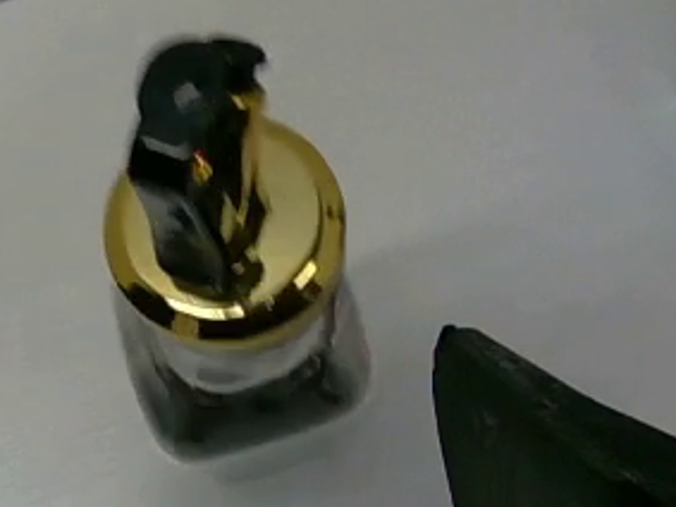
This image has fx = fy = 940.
viewer distance to the point at <481, 271> ... 16 inches
depth to the point at <273, 101> ... 17 inches
the point at <91, 343> distance from lens ... 15 inches
measured depth of the point at <478, 474> ... 5 inches
the point at <120, 357> distance from viewpoint ... 15 inches
the point at <91, 331> z-depth ... 15 inches
